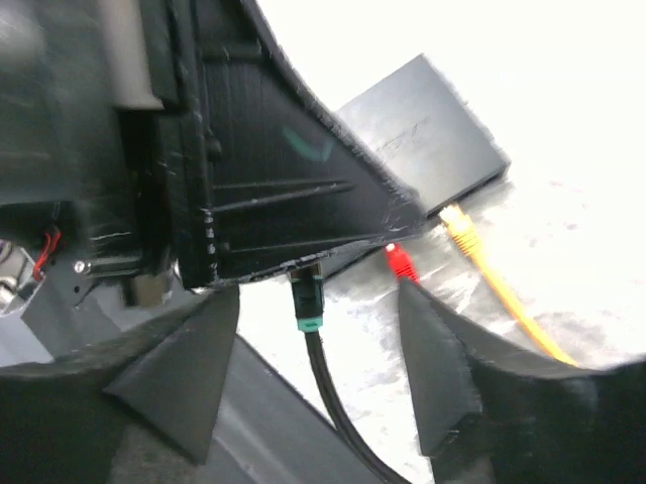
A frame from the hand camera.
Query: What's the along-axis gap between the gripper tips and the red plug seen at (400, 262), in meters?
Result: approx. 0.071 meters
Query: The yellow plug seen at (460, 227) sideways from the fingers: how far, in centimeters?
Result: 8.6 centimeters to the right
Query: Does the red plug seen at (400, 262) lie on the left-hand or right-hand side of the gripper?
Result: right
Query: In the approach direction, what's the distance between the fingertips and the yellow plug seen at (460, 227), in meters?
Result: approx. 0.084 meters
